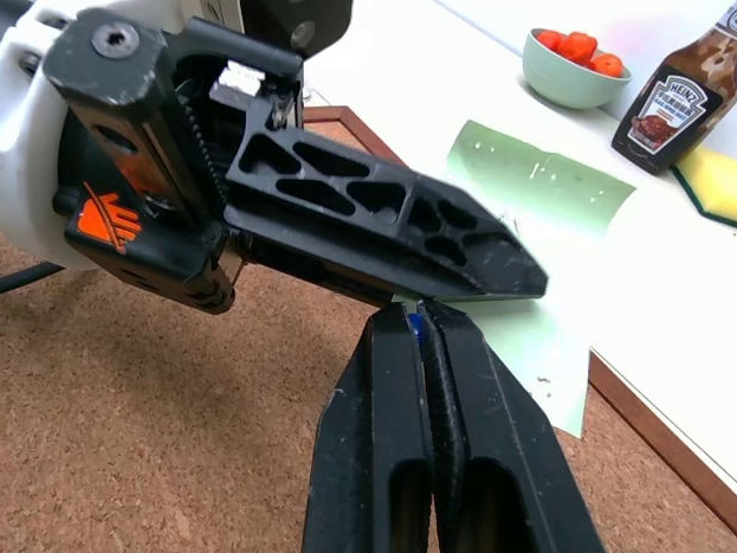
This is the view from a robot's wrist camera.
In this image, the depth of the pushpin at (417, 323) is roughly 3.5 in.
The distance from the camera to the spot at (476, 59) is 23.7 in.
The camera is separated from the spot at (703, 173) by 18.6 in.
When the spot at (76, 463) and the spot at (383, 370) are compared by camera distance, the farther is the spot at (76, 463).
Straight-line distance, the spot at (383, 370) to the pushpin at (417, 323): 0.8 in.
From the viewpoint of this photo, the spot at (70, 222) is 3.8 in away.
